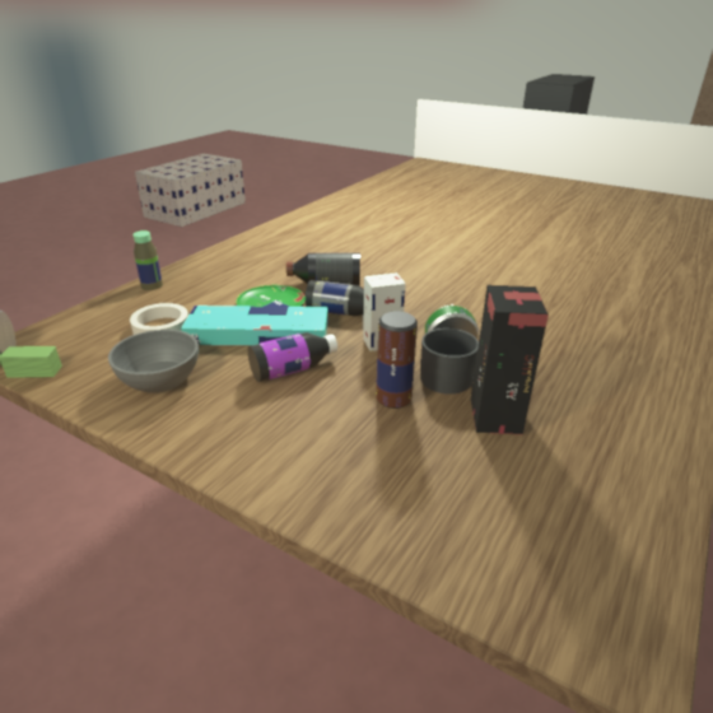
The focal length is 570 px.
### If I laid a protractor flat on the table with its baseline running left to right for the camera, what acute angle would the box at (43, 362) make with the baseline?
1 degree

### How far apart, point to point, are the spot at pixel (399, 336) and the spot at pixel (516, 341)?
15 centimetres

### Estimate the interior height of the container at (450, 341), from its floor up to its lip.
6 centimetres

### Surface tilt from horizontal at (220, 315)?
0 degrees

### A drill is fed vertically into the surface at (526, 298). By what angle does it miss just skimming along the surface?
90 degrees

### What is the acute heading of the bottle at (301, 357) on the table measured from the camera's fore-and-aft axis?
62 degrees

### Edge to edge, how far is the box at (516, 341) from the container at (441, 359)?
2 centimetres

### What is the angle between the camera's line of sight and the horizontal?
32 degrees

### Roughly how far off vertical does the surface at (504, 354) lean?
0 degrees

